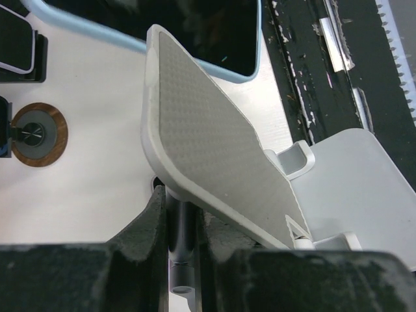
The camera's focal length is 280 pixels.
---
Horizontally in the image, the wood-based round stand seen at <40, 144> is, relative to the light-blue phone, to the left.
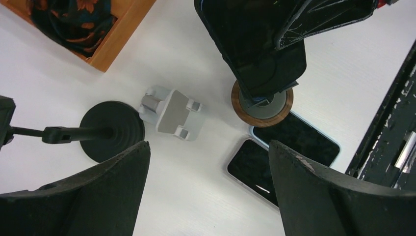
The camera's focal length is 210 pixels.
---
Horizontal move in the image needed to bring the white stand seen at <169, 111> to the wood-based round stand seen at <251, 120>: right.
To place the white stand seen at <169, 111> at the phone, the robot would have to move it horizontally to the right in the image.
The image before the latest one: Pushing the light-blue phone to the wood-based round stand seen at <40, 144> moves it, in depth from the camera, farther
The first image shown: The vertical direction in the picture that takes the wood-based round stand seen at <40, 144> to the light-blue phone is up.
